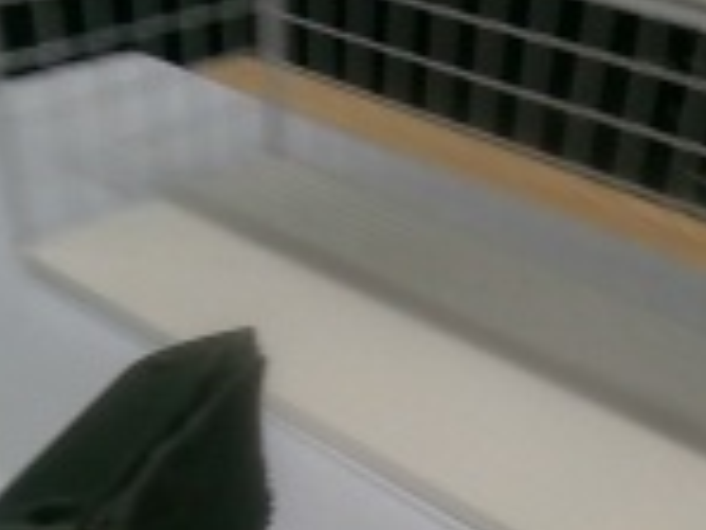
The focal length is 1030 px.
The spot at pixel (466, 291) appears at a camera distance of 18 in.
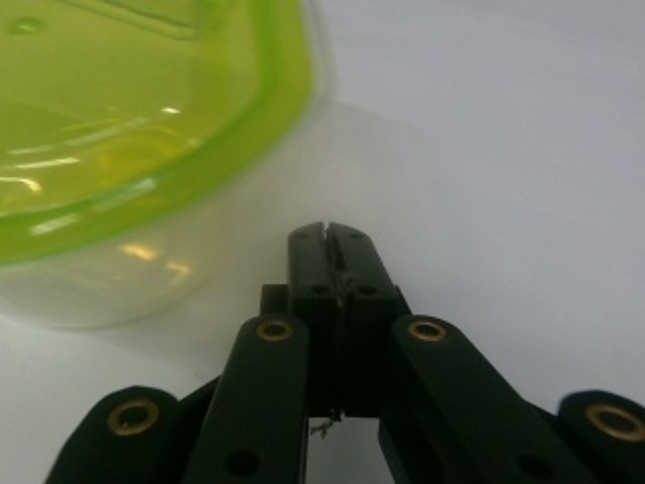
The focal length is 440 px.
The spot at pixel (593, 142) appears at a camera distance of 7 in.
